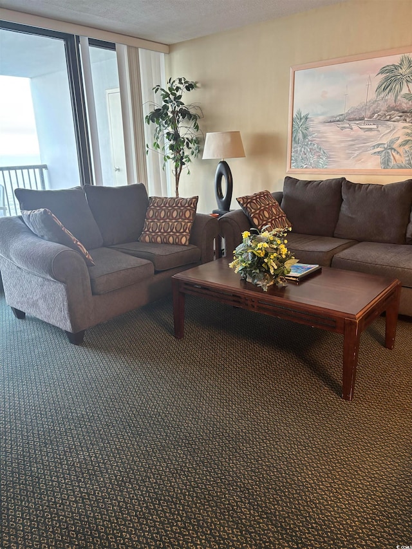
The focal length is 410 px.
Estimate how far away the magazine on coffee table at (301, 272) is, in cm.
263.3
